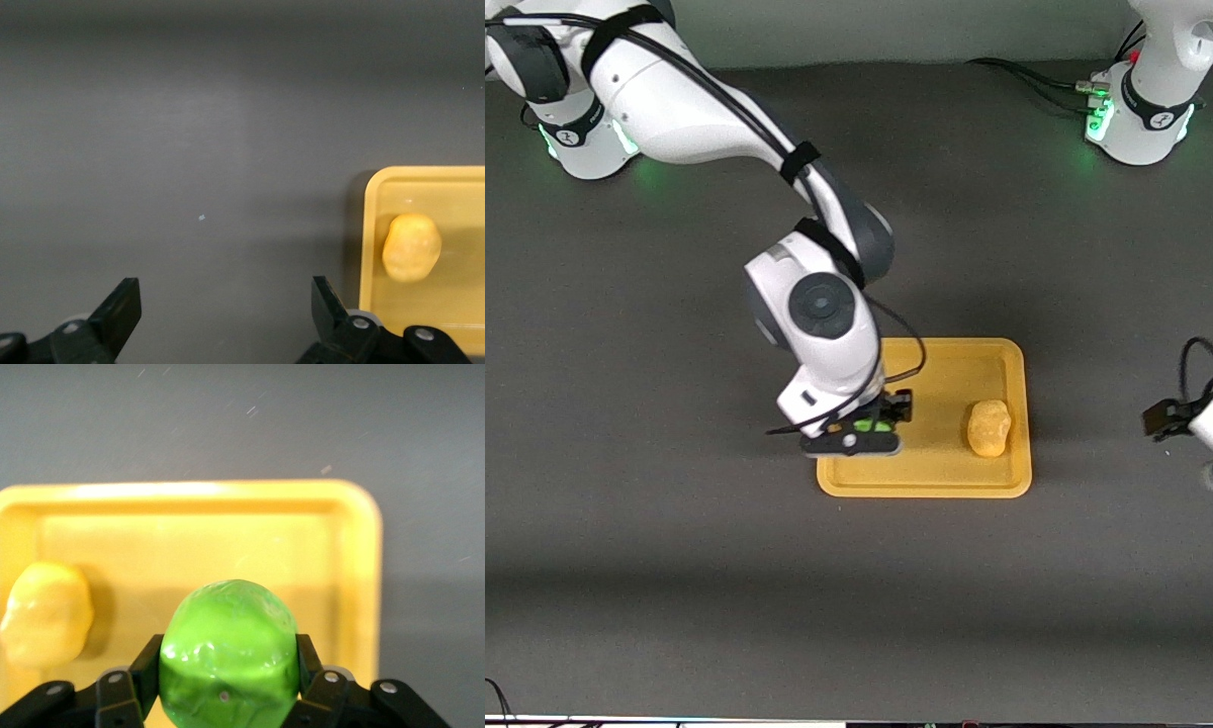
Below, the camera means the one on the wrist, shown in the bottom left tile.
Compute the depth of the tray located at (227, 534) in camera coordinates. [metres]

0.256 m, roughly.

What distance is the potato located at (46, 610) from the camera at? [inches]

Close to 8.9 in.

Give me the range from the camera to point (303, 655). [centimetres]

Close to 12.9 cm.

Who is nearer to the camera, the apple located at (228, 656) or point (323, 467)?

The apple located at (228, 656), by the look of it.

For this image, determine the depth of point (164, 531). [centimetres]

Roughly 26.2 cm.

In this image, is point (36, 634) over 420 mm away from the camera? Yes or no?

No.

